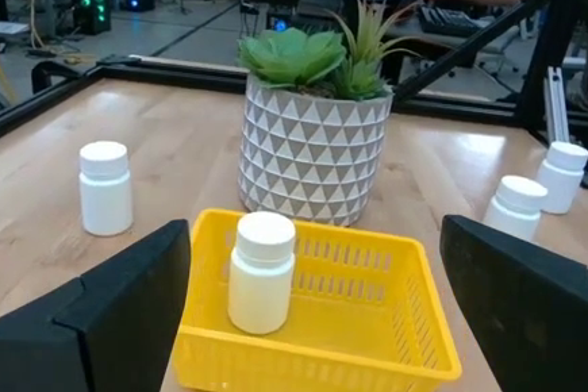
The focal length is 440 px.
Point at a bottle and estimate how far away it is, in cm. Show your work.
Pixel: (261, 257)
Opposite edges: (230, 269), (292, 277)
Span in the image = √((292 - 230)² + (277 - 269)²) = 63 px
Real span ≈ 3.8 cm
Depth = focal length × real span / span in the image = 440 × 3.8 / 63 = 26.5 cm
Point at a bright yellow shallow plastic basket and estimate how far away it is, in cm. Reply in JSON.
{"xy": [364, 339], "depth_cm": 28.4}
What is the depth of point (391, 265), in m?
0.300
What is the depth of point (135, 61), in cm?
78.1
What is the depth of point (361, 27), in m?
0.385
